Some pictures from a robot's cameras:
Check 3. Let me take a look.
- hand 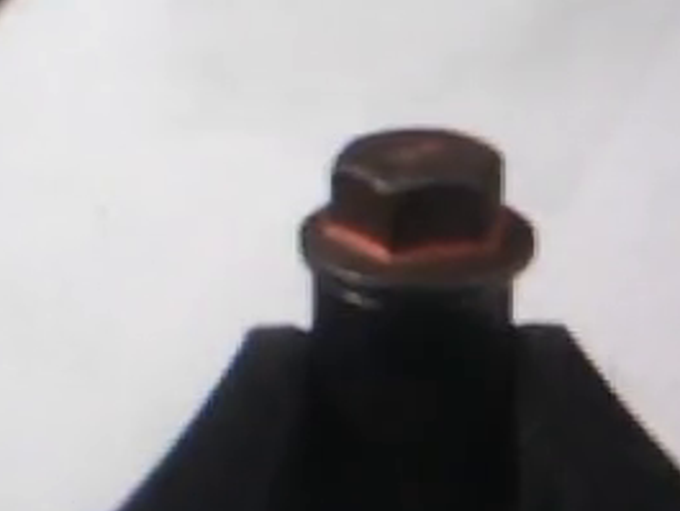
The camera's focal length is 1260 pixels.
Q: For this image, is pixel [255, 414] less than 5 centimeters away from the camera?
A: No.
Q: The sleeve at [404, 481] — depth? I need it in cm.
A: 11
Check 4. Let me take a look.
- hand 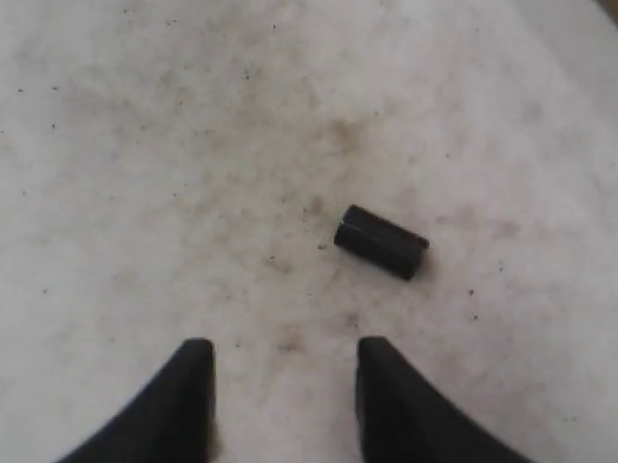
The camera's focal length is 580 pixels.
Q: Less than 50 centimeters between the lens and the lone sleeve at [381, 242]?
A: Yes.
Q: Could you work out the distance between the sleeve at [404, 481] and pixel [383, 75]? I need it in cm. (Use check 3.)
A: 46
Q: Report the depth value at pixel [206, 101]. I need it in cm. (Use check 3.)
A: 61
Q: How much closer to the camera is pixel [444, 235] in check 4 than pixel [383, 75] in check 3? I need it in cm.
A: 33
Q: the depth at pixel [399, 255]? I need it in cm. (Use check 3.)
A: 11
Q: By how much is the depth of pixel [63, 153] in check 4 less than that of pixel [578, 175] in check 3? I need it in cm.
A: 24
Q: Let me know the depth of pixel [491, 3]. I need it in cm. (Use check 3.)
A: 55
